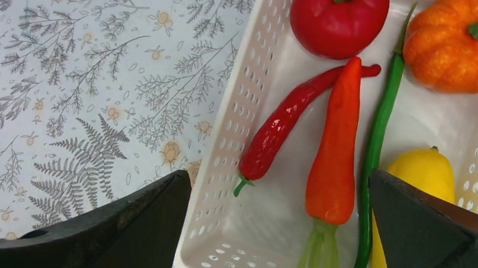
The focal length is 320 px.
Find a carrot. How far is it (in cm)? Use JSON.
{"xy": [330, 189], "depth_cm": 25.8}
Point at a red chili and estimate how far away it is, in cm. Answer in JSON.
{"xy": [269, 138], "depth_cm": 27.8}
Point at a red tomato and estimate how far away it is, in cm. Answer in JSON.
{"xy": [338, 14], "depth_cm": 24.5}
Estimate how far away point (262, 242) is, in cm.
30.3
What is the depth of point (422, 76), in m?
0.256
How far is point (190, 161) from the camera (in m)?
0.324
